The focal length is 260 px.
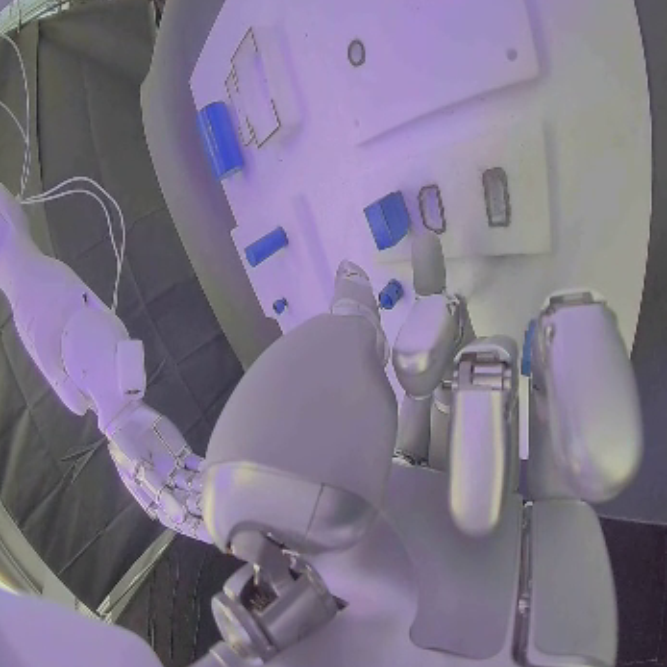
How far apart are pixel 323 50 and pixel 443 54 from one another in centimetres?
8.2

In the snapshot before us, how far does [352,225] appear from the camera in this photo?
0.618ft

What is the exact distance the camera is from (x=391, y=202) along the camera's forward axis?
0.137 m

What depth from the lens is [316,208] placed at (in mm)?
207

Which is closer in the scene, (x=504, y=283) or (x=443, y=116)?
(x=443, y=116)

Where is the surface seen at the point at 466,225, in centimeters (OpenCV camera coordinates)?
(7.1, -4.7, 12.3)

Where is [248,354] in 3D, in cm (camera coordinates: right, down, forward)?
(-20.2, 4.1, 61.1)

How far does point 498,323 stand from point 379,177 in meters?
0.108

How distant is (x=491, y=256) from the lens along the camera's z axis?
0.127 m

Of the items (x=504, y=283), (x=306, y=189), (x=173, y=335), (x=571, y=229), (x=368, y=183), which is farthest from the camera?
(x=173, y=335)

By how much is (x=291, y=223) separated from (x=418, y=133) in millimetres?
133

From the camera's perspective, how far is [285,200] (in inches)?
8.49

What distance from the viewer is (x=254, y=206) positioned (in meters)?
0.271

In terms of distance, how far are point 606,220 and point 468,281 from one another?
0.087 m

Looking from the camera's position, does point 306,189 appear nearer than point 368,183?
No

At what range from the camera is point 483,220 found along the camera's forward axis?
114mm

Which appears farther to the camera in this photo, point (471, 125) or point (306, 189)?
point (306, 189)

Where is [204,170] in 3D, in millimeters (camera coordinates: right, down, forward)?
(-199, -187, 339)

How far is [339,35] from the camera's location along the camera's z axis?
11.5 centimetres

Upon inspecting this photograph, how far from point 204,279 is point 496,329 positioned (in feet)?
2.015

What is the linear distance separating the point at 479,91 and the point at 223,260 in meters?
0.436

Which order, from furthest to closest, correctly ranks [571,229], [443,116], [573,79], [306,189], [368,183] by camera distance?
[306,189] > [368,183] > [443,116] > [571,229] > [573,79]

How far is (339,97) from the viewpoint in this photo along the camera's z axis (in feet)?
0.450
